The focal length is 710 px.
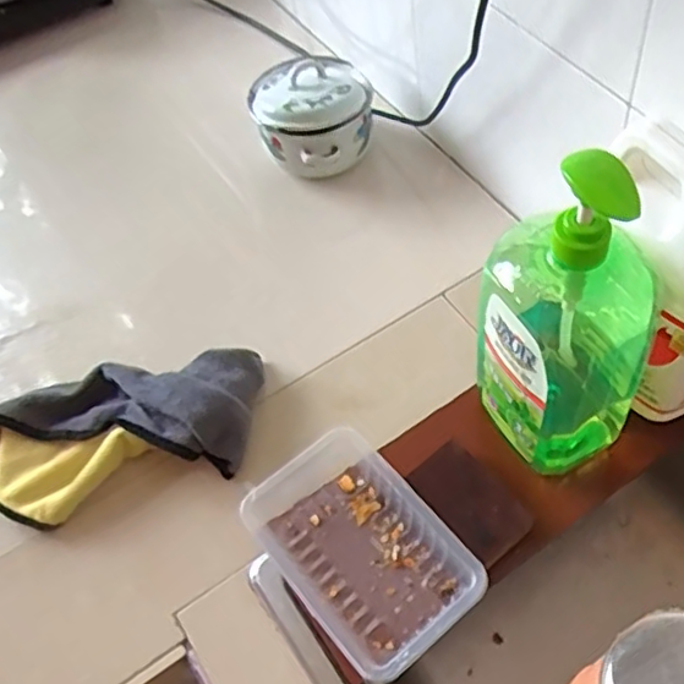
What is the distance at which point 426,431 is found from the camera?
643 millimetres

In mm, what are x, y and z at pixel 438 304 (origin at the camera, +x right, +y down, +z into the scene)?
(101, -38, 732)

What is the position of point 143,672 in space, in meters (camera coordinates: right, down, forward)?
(-0.160, 0.270, 0.581)

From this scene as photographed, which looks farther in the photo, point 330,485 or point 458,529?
point 330,485

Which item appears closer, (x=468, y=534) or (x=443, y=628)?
(x=443, y=628)

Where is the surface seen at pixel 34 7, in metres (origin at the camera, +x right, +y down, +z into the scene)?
(-0.419, -0.458, 1.105)

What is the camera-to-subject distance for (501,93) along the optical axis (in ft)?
2.180

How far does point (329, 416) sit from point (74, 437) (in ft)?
0.801

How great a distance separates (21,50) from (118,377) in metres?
0.674

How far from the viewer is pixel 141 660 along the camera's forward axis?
1.925ft

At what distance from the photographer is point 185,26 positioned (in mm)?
1076

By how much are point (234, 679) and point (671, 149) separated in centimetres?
53.3

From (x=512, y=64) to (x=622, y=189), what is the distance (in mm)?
290

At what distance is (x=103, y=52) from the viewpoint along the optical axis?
44.37 inches

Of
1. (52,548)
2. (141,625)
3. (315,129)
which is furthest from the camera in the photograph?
(315,129)

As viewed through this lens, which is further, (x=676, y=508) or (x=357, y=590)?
(x=676, y=508)

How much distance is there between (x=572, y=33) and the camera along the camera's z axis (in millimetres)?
551

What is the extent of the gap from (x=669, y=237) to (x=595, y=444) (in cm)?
18.1

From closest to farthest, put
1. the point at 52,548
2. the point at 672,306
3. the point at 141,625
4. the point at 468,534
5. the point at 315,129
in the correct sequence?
the point at 672,306 → the point at 468,534 → the point at 141,625 → the point at 52,548 → the point at 315,129

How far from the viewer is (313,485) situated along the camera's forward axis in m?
0.617

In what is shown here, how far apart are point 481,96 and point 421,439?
0.330 m

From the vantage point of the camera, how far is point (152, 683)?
0.579 m

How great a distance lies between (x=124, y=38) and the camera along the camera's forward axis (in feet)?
3.616
